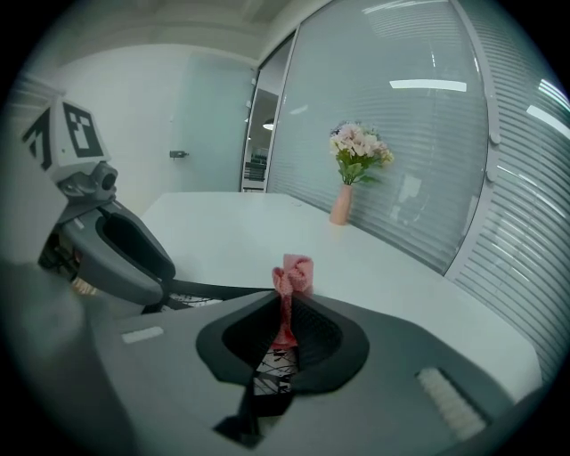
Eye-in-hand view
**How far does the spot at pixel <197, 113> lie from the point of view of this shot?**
Approx. 111 centimeters

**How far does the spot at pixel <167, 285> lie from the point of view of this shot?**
Approx. 11 centimeters

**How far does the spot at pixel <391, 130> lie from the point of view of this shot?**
Approx. 30 centimeters

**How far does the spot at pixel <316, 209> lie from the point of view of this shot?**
Approx. 54 centimeters

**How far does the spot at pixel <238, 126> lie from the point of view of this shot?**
Approx. 144 centimeters

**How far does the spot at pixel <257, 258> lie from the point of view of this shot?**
Approx. 20 centimeters

